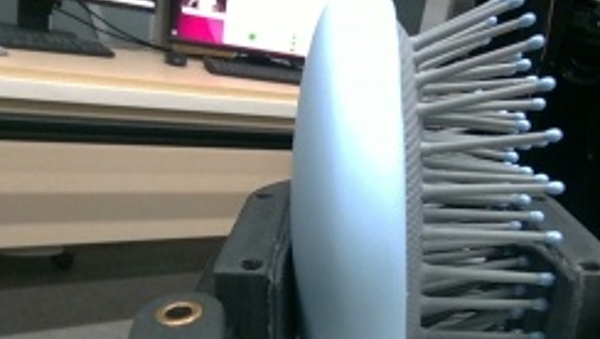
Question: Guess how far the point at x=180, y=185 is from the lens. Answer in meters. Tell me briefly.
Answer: Approximately 1.39 meters.

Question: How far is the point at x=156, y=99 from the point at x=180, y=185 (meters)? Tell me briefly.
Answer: Looks like 0.25 meters.

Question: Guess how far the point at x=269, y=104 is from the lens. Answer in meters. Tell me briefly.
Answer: Depth: 1.36 meters.

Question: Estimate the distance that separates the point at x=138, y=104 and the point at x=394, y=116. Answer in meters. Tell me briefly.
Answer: I get 1.21 meters.

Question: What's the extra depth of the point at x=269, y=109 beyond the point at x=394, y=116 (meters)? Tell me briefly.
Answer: 1.29 meters behind.

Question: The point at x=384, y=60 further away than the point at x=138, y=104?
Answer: no

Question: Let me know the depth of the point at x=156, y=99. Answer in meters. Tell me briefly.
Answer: Roughly 1.24 meters from the viewpoint.

